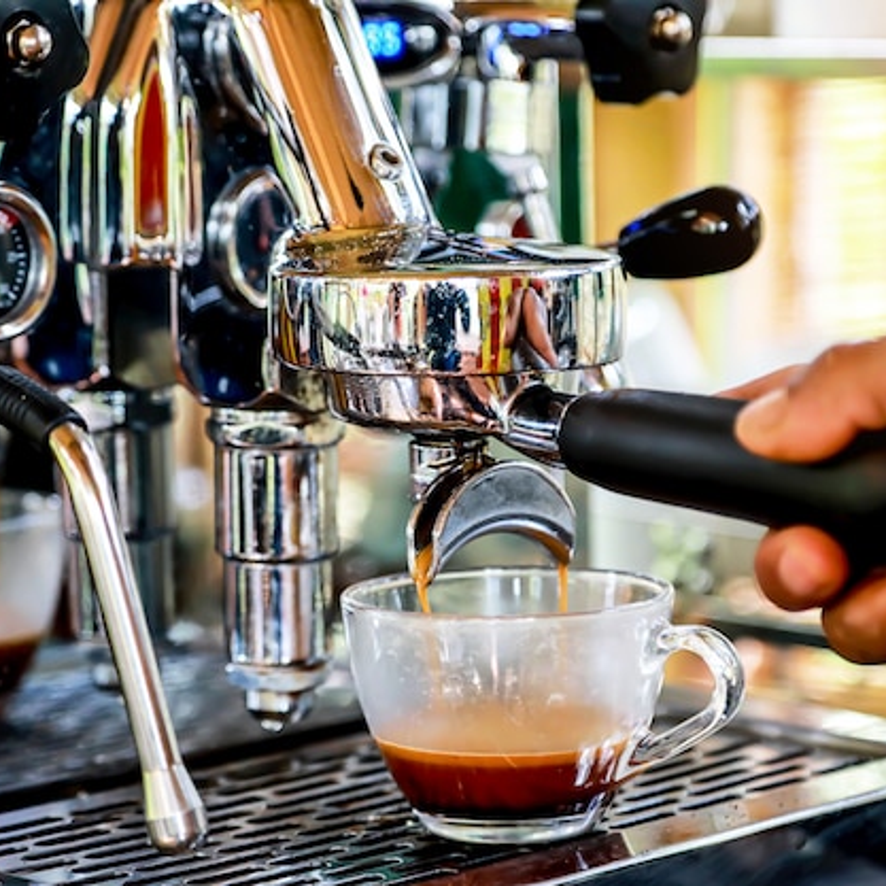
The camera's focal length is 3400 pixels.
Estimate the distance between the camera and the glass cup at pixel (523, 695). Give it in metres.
The glass cup at pixel (523, 695) lies at roughly 0.925 m from the camera.
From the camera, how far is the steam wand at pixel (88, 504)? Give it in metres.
The z-distance from the camera to the steam wand at pixel (88, 504) is 0.862 m.
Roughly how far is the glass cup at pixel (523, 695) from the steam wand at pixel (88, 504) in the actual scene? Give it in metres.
The distance of the glass cup at pixel (523, 695) from the steam wand at pixel (88, 504) is about 0.140 m.
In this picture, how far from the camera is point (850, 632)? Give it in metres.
From the lens, point (850, 632) is about 0.821 m away.
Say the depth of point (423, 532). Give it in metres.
The image puts point (423, 532) at a depth of 0.885 m.
